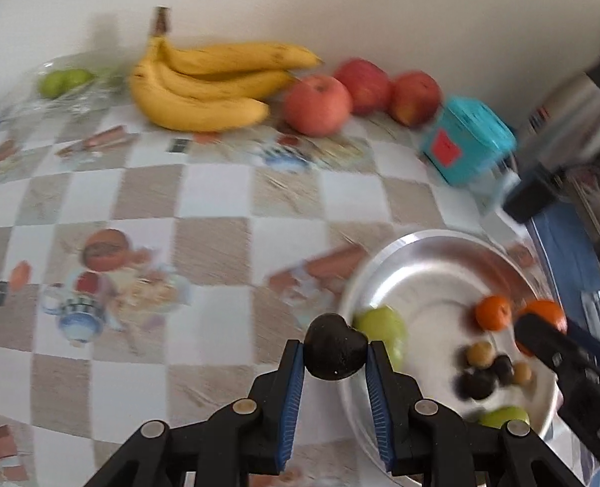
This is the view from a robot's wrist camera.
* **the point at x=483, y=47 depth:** 0.35 m
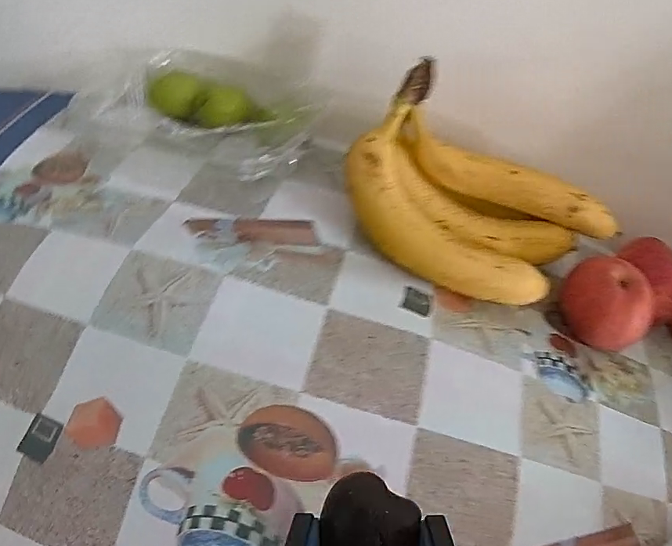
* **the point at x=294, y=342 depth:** 0.27 m
